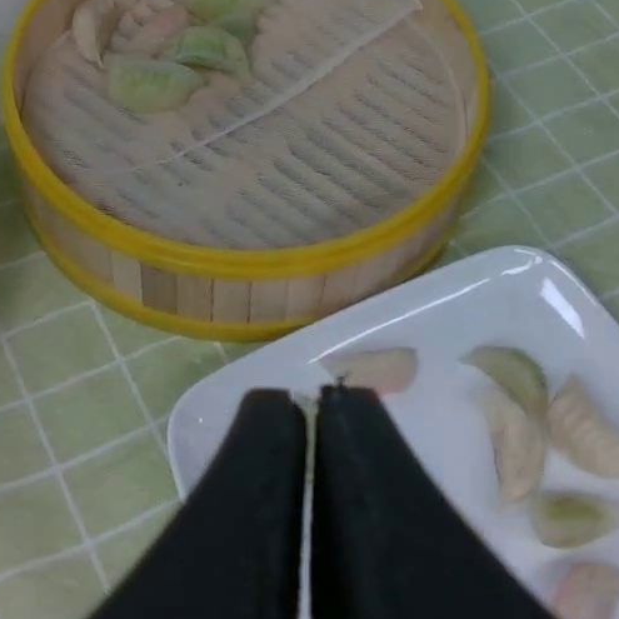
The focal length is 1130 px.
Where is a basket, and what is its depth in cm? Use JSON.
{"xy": [225, 290], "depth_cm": 53.9}
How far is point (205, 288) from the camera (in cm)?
53.8
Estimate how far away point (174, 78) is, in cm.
62.3
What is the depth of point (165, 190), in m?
0.599
